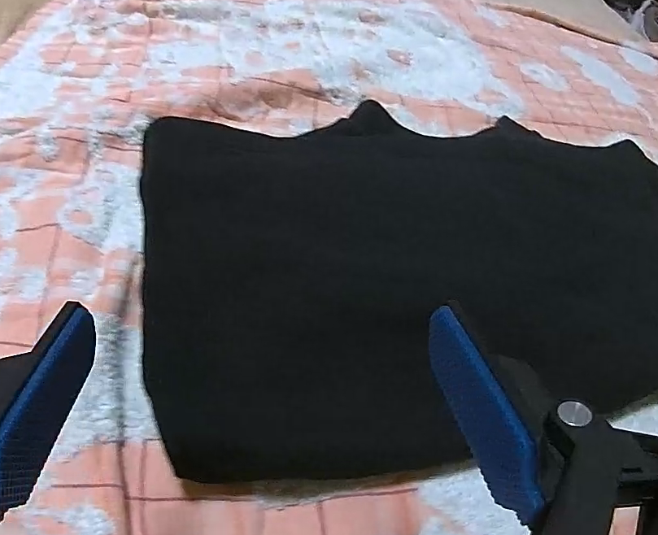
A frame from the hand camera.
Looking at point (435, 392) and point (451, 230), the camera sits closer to point (435, 392).
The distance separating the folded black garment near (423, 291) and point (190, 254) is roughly 12.5cm.
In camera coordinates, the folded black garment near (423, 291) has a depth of 26.8cm.
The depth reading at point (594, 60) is 58.7cm.
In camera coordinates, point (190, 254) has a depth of 25.5cm.
